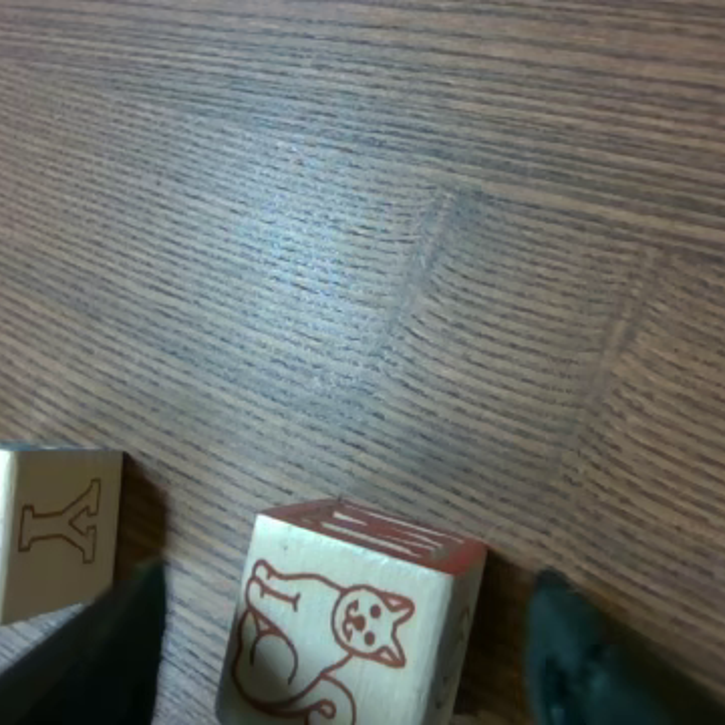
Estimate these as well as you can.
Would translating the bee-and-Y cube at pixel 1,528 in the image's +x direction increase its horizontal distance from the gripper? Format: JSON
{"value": false}
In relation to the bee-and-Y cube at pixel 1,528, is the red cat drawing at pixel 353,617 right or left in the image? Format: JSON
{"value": "right"}
